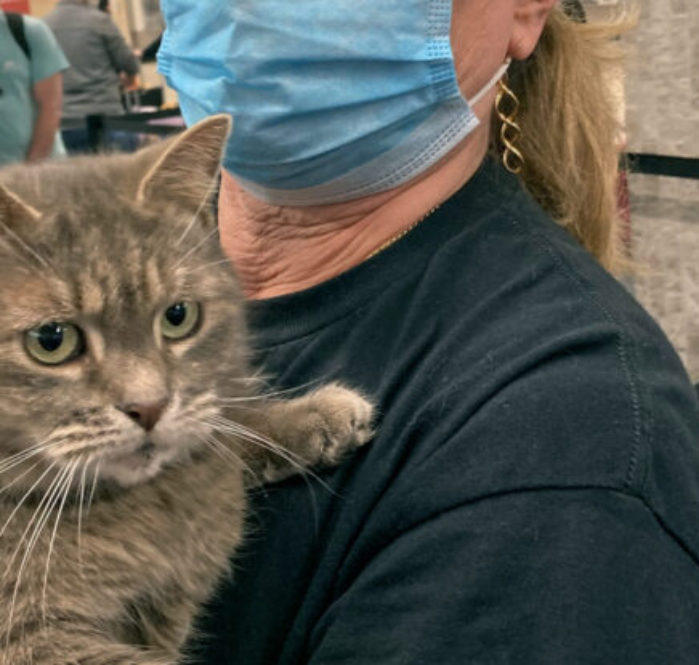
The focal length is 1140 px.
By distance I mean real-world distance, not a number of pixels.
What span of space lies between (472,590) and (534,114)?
0.77m

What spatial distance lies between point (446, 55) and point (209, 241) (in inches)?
14.7

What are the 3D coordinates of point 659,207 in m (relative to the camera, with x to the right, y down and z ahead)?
(0.95, -0.39, 3.56)

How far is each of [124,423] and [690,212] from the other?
2650mm

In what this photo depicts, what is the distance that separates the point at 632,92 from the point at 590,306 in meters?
2.61

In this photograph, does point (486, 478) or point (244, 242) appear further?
point (244, 242)

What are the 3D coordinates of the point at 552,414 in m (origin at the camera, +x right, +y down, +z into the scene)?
(0.18, 0.07, 1.01)

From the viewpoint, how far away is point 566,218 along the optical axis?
154 centimetres

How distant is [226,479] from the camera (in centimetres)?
138

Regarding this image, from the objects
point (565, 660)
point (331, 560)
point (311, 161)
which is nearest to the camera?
point (565, 660)

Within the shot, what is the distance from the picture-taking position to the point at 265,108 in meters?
1.41

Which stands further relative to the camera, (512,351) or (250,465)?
(250,465)

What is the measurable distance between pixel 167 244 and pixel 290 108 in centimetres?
23

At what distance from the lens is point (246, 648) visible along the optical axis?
49.0 inches

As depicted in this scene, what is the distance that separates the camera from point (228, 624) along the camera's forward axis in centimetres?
130

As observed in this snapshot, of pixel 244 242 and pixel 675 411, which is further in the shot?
pixel 244 242

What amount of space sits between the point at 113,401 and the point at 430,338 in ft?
1.13

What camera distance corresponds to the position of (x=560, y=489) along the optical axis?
3.19ft

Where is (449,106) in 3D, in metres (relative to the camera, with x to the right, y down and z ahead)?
(0.12, -0.28, 1.41)

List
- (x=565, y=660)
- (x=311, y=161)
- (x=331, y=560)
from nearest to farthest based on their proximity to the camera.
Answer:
1. (x=565, y=660)
2. (x=331, y=560)
3. (x=311, y=161)

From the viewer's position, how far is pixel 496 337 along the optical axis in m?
1.11

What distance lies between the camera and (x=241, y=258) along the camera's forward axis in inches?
60.7

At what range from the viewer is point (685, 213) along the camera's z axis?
3.50 meters
